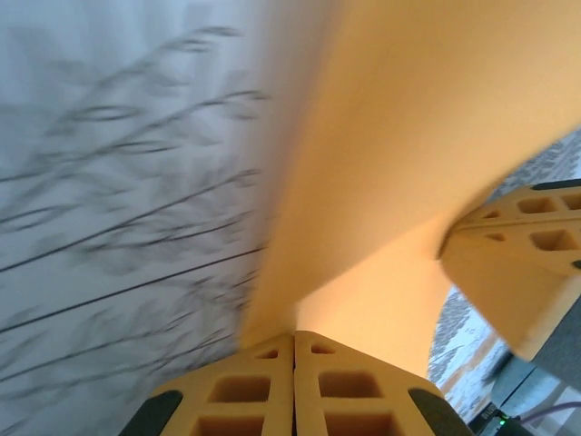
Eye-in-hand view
Judging by eye, the grey fern-print table cover at pixel <110, 182> is 0.049 metres from the camera.
The surface at <485, 206> is at a depth of 0.125 metres.
The grey fern-print table cover at pixel <110, 182> and the surface at <483, 173> sit about 0.113 metres from each other.
Along the viewing axis, the surface at <330, 223> lies beyond the surface at <34, 308> by 0.031 metres.
As the crow flies, the surface at <365, 239> to the surface at <354, 110> is 0.036 metres.
